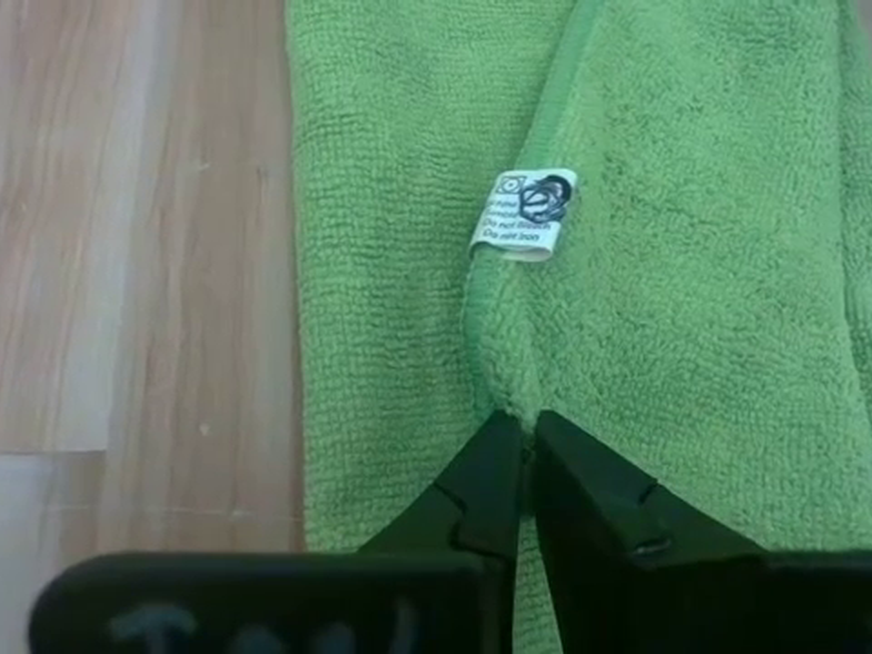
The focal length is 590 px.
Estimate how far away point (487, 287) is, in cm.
11.8
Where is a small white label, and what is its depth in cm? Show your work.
Location: (527, 206)
Opposite edges: (487, 200), (561, 224)
Apparent size = √((561 - 487)² + (224 - 200)²) = 78 px
Real size ≈ 1.7 cm
Distance = focal length · real size / apparent size = 590 · 1.7 / 78 = 12.9 cm
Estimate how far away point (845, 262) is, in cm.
14.5
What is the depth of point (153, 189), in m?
0.123
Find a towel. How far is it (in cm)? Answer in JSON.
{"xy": [722, 327], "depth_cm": 13.1}
